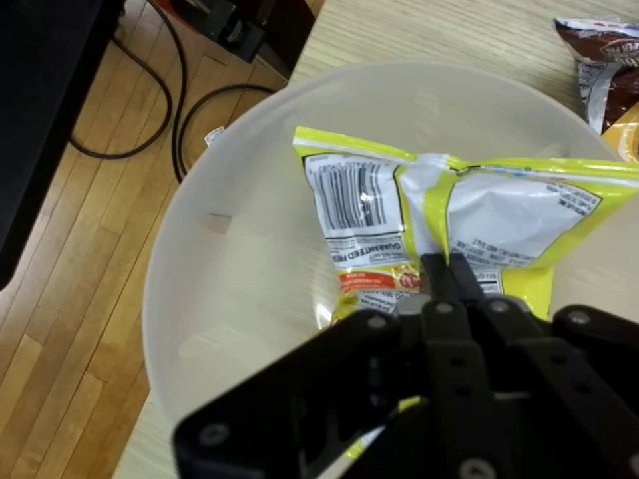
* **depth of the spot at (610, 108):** 22 centimeters.
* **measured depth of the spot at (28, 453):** 126 centimeters.
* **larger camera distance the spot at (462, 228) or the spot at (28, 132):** The spot at (28, 132).
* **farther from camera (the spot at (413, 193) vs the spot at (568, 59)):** The spot at (568, 59).
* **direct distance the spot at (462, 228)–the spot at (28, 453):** 144 centimeters.
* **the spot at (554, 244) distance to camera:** 16 centimeters.
